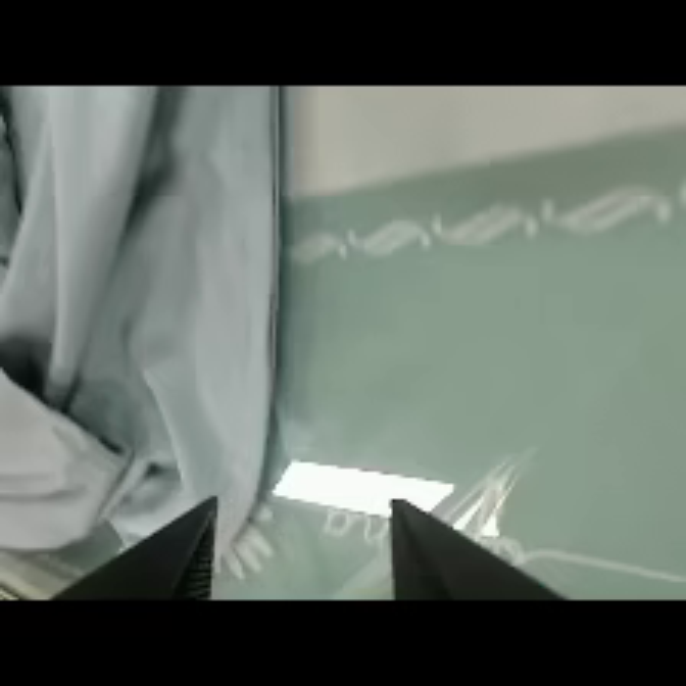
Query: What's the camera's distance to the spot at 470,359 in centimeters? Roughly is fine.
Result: 24 centimetres
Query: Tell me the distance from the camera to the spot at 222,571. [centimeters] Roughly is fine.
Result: 41 centimetres
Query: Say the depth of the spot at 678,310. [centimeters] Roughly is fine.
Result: 19 centimetres
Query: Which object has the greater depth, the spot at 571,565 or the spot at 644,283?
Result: The spot at 571,565
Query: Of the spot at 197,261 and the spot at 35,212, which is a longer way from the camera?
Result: The spot at 35,212
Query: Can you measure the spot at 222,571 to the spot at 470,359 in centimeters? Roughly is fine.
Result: 23 centimetres
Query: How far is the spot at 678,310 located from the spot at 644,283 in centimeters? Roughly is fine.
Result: 1 centimetre
